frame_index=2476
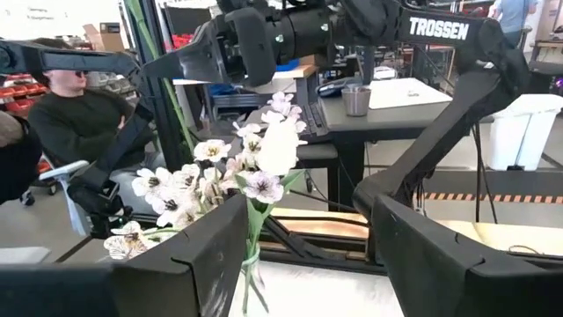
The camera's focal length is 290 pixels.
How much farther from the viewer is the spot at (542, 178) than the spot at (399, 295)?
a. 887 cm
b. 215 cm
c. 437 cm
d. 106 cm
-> b.
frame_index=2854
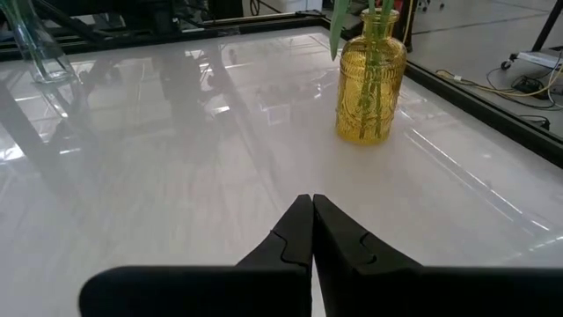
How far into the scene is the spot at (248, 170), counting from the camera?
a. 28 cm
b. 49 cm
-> a.
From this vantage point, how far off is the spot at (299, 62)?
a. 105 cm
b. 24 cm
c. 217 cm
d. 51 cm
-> d.
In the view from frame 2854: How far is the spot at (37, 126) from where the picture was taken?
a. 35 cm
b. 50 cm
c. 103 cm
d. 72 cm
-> a.
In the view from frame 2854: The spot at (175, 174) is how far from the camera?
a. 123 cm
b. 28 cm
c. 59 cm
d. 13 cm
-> b.
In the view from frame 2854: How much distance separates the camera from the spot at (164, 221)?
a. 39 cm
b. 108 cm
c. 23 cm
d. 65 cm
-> c.
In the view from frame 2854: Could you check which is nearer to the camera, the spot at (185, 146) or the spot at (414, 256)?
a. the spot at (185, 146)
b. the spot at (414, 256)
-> b.
